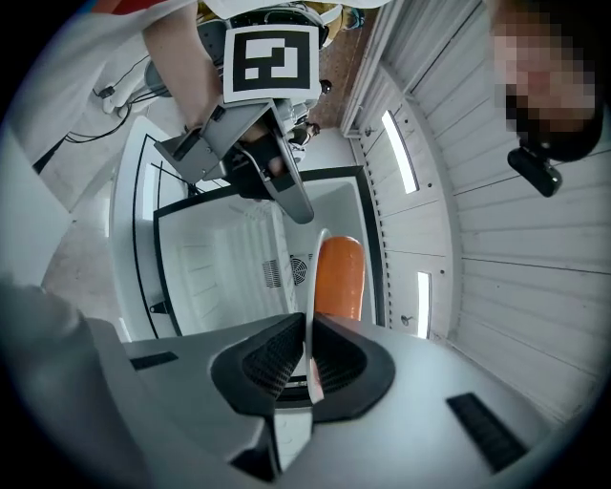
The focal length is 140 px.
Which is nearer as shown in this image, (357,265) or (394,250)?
(357,265)

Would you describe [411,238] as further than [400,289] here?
No

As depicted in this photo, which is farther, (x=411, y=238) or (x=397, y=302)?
(x=397, y=302)

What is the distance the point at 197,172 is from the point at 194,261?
305mm

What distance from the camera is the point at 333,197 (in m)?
0.307

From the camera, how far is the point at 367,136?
80.12 inches

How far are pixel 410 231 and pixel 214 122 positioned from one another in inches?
103.32

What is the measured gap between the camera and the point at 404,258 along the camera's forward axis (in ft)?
7.607

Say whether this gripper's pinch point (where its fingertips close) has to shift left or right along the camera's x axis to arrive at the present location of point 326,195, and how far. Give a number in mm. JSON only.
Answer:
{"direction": "right", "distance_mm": 50}

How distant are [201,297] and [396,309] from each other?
11.666 ft

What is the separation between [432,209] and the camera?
4.907 feet

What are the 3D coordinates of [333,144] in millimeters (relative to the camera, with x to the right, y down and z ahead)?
(657, -2401, 3097)

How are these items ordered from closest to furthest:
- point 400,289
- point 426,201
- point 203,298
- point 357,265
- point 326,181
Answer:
point 357,265 < point 326,181 < point 203,298 < point 426,201 < point 400,289

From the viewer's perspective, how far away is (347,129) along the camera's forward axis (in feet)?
8.888

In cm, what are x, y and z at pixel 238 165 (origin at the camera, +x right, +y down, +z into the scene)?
(-7.6, -8.6, 14.0)

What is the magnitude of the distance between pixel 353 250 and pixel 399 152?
2.055 meters

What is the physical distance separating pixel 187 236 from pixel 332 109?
3770 millimetres

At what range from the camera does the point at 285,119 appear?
10.8 cm

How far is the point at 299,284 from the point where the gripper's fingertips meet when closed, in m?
0.339

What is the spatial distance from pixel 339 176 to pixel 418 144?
2.200m

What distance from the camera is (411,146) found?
5.030 ft

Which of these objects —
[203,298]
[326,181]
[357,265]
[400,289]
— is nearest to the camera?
[357,265]

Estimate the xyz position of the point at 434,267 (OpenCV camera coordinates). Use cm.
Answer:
(178.0, 35.3, 159.5)

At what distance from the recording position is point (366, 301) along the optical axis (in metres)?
0.262

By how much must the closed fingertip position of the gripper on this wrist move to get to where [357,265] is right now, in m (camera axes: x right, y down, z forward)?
(0.054, -0.032, 0.022)

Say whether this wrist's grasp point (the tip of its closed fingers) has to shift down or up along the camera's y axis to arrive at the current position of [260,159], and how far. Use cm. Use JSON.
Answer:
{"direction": "up", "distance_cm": 13.2}

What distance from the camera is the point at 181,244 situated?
0.286 meters
